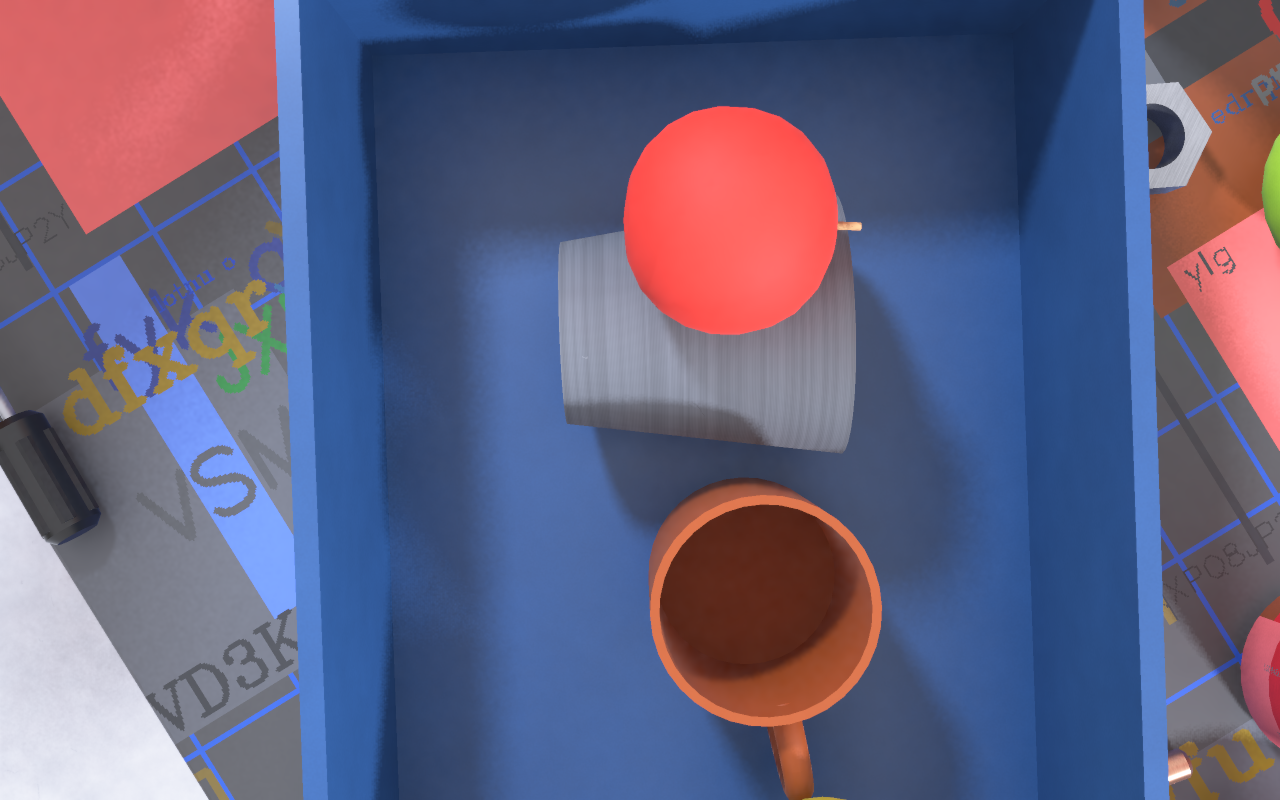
The Euclidean distance from the screwdriver seen at (44, 476) to the cup seen at (700, 370) measures 25.0 cm.
Looking through the camera, point (439, 488) is about 53.7 cm away.
The mug seen at (763, 611) is at a depth of 53.3 cm.
The cup seen at (700, 370) has a depth from the camera of 45.6 cm.
Measured from the camera, the screwdriver seen at (44, 476) is 51.7 cm away.
Out of point (908, 362) and point (317, 771), closest to the camera is point (317, 771).
The image puts point (182, 734) at a depth of 54.1 cm.
